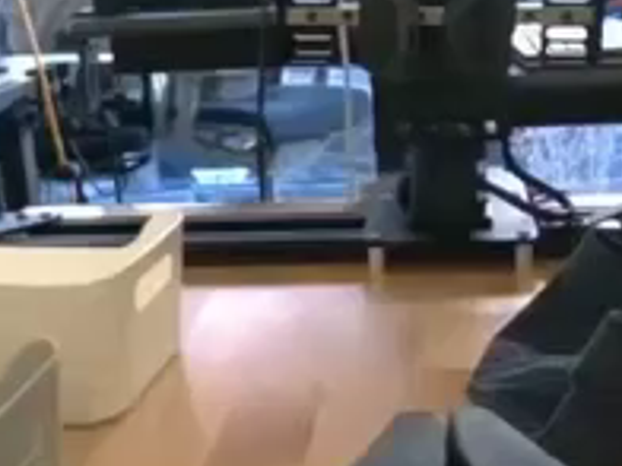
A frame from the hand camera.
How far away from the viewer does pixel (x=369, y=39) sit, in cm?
approx. 57.9 centimetres

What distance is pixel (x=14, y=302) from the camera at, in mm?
approx. 516 millimetres

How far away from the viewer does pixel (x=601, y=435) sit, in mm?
approx. 466 millimetres

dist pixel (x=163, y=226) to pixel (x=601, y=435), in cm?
approx. 28.2 centimetres

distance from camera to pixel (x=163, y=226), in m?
approx. 0.612 metres

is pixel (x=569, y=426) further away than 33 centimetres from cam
yes

